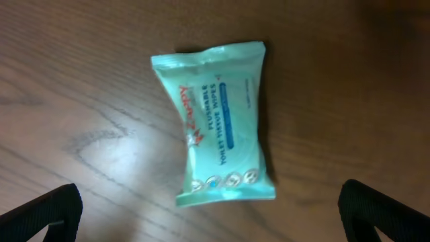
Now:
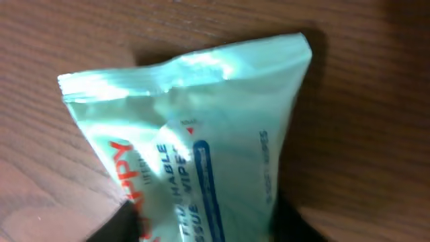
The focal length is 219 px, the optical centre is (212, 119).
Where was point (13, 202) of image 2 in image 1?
[91, 135]
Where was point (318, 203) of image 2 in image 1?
[279, 128]
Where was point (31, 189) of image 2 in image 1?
[106, 126]
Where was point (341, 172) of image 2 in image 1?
[289, 112]
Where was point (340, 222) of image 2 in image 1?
[289, 138]
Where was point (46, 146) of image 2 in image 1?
[122, 98]
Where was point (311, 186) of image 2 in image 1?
[275, 119]
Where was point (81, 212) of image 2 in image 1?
[140, 140]
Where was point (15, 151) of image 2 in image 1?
[98, 101]
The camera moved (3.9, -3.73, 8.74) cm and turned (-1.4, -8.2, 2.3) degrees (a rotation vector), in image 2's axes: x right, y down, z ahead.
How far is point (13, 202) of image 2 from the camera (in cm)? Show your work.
Same point in image 1: (91, 135)
Lens distortion: small
Corrected for the turn = (91, 135) rotated by (1.4, 8.2, -2.3) degrees = (130, 133)
Disparity in x = 130 − 13 = 117 px
Pixels from centre = 130 − 212 = -82 px
Depth = (focal length × move right − pixels from centre × move ahead) ÷ disparity = (219 × 3.9 − (-82) × 8.74) ÷ 117 = (854.1 − (-716.68)) ÷ 117 = 1570.78 ÷ 117 = 13.4 cm
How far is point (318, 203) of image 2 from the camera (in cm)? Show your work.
Same point in image 1: (279, 128)
Lens distortion: small
Corrected for the turn = (279, 128) rotated by (1.4, 8.2, -2.3) degrees = (315, 119)
Disparity in y = 119 − 203 = -84 px
Pixels from centre = 119 − 119 = 0 px
Depth = (focal length × move down − pixels from centre × move ahead) ÷ disparity = (219 × (-3.73) − 0 × 8.74) ÷ (-84) = (-816.87 − 0) ÷ (-84) = -816.87 ÷ (-84) = 9.7 cm
